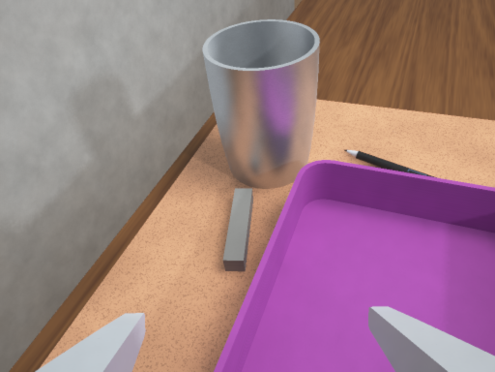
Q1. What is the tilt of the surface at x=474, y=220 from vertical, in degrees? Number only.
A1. 0

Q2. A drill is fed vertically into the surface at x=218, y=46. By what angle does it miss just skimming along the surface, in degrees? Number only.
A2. 0

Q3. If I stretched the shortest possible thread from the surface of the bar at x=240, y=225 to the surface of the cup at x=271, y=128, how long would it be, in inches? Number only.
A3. 0.5

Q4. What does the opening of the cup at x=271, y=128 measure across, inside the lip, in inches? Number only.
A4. 3.2

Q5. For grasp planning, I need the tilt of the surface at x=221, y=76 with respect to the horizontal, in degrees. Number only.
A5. 90

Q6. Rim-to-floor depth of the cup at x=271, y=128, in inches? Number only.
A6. 4.5

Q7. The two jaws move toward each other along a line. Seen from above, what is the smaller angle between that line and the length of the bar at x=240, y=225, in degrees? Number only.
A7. 82

